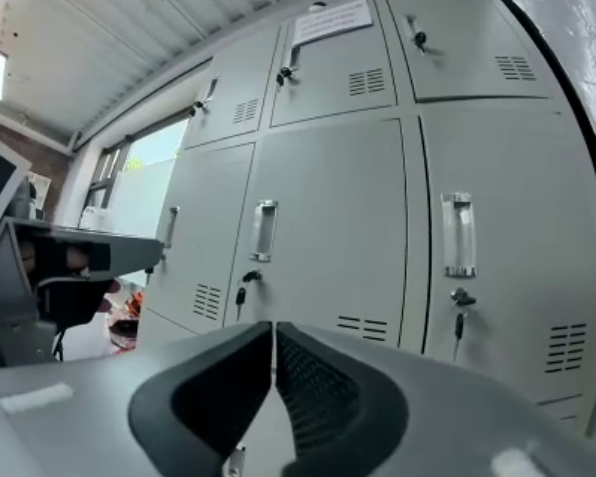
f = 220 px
Query: Guess how far pixel column 127, row 114 is from the lens.
Result: about 2069 mm
Query: Please identify which of pixel column 372, row 293 and pixel column 93, row 220 is nearest the camera.
Result: pixel column 372, row 293
Query: How far away does pixel column 70, row 199 sit from the point where this was shot?
Result: about 2525 mm
Query: depth from camera for pixel column 174, row 358
Result: about 69 mm
Query: Depth of pixel column 445, row 201 from the viewer?
Result: about 280 mm
Query: What's the camera's distance to pixel column 351, row 108?
Result: about 370 mm
